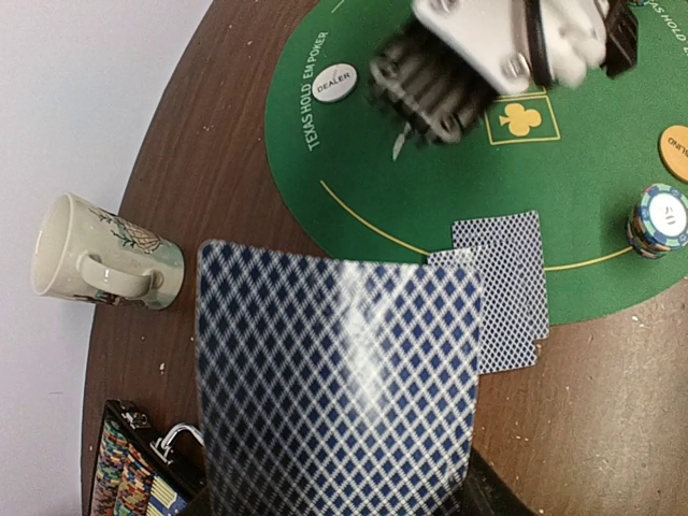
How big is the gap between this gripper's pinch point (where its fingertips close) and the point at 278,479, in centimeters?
3.6

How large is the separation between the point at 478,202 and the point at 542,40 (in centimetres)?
17.5

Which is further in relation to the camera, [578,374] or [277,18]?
[277,18]

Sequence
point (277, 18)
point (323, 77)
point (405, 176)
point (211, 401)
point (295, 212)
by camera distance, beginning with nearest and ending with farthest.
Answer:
point (211, 401) < point (405, 176) < point (295, 212) < point (323, 77) < point (277, 18)

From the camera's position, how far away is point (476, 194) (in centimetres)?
24.7

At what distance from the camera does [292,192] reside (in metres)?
0.308

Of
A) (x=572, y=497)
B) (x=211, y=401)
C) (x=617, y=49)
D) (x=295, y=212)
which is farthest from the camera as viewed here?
(x=295, y=212)

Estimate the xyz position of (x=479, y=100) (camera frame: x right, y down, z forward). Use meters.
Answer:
(0.033, -0.044, 0.084)

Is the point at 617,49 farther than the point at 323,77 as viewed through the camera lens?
No

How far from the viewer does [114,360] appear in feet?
1.195

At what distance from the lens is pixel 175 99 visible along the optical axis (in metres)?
0.437

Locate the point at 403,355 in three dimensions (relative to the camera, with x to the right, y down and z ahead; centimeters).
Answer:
(1.0, 1.7, 6.8)

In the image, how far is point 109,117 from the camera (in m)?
0.395

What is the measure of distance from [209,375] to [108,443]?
353 millimetres

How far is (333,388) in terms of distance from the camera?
0.066 meters

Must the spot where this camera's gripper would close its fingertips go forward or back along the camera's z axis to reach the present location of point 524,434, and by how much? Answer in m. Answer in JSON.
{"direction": "forward", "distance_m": 0.107}

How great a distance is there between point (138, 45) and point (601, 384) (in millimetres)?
671

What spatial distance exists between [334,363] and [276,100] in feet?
1.146

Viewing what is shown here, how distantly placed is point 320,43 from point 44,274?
0.367 m

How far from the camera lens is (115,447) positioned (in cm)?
28.3

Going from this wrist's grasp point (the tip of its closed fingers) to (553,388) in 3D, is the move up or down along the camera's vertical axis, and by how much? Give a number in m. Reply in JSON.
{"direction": "down", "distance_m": 0.025}

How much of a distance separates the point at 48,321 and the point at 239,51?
1.435 ft

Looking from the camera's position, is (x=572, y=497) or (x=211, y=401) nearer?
(x=211, y=401)

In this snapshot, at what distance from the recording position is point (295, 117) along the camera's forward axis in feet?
1.082

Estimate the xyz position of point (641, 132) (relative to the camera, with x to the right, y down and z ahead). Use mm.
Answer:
(221, -105, 205)

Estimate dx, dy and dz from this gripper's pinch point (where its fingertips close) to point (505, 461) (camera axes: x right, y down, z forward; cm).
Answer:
(9.8, 7.4, 10.7)

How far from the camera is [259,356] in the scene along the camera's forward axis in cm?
6.4
